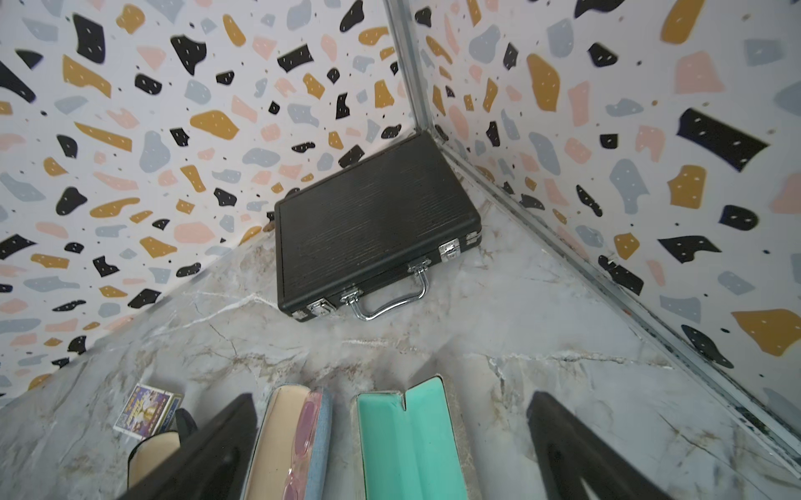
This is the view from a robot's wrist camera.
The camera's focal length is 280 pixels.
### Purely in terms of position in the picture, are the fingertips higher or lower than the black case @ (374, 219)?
lower

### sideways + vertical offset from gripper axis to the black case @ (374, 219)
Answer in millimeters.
left: 33 millimeters; down: 59 millimeters

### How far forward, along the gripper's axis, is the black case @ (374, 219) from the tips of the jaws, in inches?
around 12.6 inches

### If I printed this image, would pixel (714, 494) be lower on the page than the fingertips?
yes

